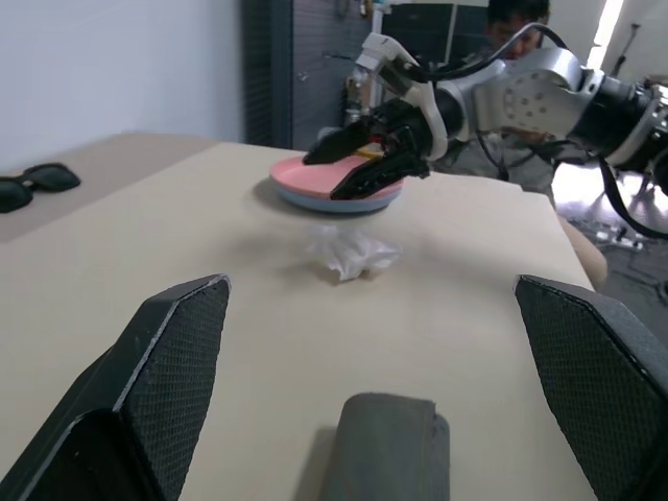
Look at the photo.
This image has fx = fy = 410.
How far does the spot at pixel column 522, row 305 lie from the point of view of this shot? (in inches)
4.0 in from the camera.
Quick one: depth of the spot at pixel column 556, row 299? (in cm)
Somewhere near 8.6 cm.
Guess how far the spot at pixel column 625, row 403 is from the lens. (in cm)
It's 6.3 cm away.
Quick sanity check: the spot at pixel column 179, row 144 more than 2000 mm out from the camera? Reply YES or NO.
NO
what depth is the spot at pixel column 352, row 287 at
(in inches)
Around 15.0 in.
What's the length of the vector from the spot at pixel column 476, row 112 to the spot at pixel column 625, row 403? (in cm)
Just about 35.4 cm.
